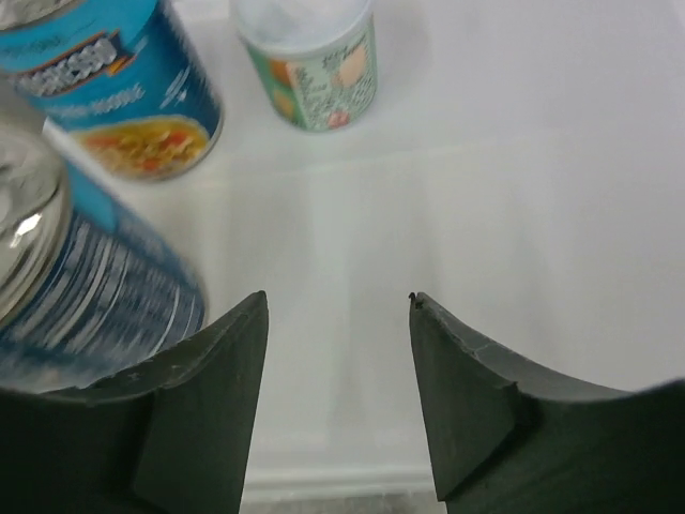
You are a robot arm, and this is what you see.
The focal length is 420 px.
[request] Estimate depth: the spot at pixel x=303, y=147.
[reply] Close to 24.2 cm.
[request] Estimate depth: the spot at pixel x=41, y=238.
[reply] Close to 11.4 cm.
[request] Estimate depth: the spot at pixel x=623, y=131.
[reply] Close to 21.5 cm.
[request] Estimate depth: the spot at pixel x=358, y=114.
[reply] Close to 23.8 cm.
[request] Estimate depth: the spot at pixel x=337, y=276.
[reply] Close to 21.2 cm.
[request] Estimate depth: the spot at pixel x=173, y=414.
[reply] Close to 6.7 cm.
